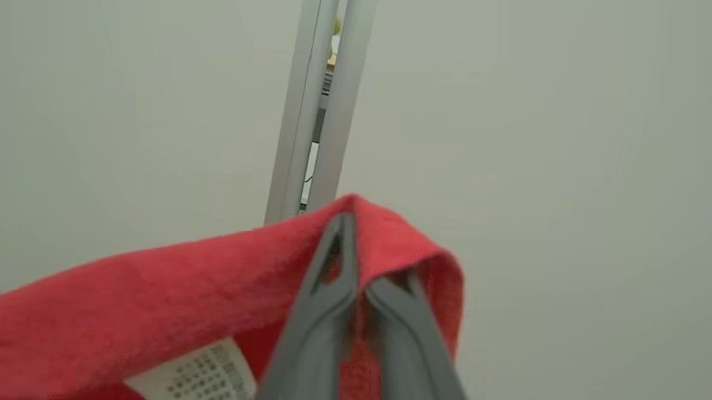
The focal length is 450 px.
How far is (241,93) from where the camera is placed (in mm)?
515

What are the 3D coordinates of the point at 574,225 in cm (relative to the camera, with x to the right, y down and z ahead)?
(24.2, 2.8, 48.7)

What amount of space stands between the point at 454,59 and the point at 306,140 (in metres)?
0.185

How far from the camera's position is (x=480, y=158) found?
19.15 inches

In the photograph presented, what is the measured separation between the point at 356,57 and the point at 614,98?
27.4cm

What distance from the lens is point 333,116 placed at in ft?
1.657

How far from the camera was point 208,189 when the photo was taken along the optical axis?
539 mm

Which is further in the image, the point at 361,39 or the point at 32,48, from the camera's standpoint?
the point at 32,48

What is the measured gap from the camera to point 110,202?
0.556m

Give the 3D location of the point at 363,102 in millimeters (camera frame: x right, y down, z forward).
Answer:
(9, -108, 493)

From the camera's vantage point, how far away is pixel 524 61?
46.0 cm

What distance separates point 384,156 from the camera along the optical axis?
501mm

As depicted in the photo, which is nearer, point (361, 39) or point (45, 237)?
point (361, 39)

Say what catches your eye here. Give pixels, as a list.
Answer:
- garment (57,318)
- white care label (195,387)

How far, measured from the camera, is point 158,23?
511 millimetres

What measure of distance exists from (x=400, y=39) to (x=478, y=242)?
238 mm

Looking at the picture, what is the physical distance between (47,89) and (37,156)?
8.4 centimetres
